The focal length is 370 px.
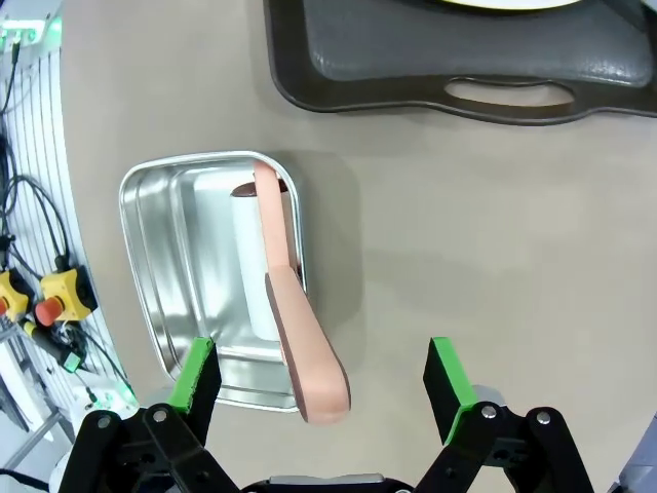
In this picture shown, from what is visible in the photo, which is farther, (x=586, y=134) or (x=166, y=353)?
(x=166, y=353)

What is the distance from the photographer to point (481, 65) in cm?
20.4

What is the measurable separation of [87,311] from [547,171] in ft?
2.10

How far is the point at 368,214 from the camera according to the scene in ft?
0.84

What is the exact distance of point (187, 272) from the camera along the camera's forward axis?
294 mm

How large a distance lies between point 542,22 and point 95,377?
0.84m

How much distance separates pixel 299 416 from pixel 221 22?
1.136ft

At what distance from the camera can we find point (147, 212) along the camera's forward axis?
0.25 meters

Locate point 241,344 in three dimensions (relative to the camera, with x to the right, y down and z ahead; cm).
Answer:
(-7.7, 8.0, 31.3)

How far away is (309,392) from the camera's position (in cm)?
13.0

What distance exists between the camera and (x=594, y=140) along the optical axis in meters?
0.20

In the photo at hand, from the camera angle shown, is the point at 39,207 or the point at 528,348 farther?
the point at 39,207

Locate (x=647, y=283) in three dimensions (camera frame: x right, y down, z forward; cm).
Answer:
(26.3, 2.6, 22.7)

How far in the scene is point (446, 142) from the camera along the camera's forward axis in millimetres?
230

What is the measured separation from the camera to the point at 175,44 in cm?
23.8

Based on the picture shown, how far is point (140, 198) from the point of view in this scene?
239 mm

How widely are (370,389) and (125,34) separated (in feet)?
1.22

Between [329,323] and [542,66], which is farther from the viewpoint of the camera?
[329,323]

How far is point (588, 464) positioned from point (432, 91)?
0.42 m

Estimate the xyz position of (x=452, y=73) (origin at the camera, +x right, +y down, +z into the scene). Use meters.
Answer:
(0.078, -0.114, 0.210)

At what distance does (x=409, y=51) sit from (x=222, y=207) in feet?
0.57

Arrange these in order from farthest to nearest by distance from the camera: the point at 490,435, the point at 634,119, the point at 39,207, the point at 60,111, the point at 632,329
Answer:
the point at 39,207 → the point at 60,111 → the point at 632,329 → the point at 634,119 → the point at 490,435

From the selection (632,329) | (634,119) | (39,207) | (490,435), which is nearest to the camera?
(490,435)
